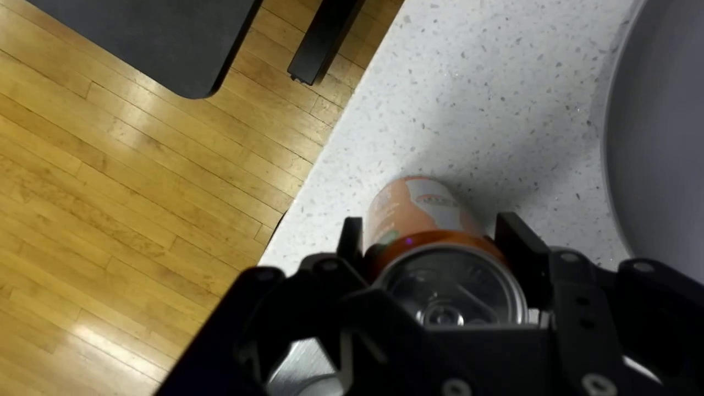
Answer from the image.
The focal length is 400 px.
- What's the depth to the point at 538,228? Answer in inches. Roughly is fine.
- The camera is 9in from the point at 538,228.
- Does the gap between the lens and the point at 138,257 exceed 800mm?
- yes
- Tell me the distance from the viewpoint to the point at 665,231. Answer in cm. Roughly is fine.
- 22cm, roughly.
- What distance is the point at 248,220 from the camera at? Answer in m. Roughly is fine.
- Roughly 1.18m.
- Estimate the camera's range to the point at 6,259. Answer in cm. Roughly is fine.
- Its depth is about 130cm.
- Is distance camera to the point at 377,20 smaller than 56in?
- yes
